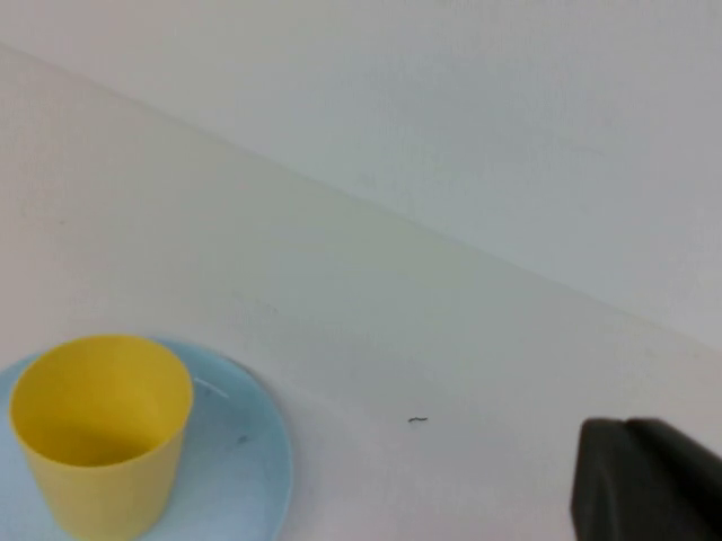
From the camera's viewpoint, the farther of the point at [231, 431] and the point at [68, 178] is the point at [68, 178].
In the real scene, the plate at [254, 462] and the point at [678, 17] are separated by 358 mm, point to point.
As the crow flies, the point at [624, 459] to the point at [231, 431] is 312 mm.
